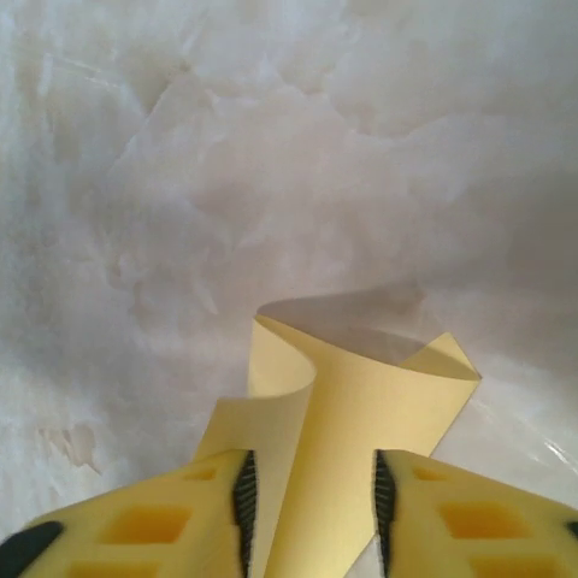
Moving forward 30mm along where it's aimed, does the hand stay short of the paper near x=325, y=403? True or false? true
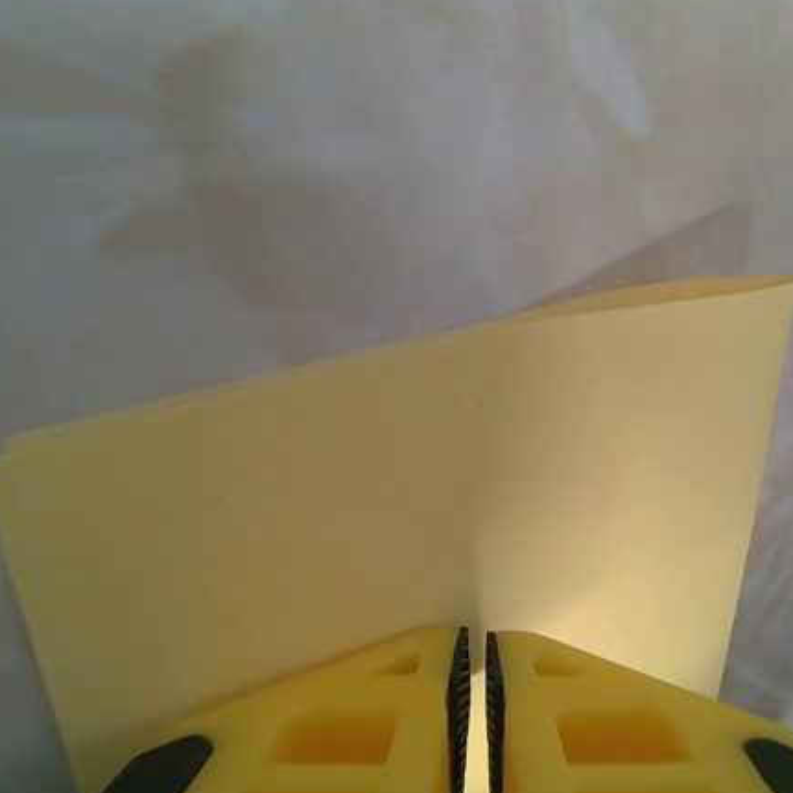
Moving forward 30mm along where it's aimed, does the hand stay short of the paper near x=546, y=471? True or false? false
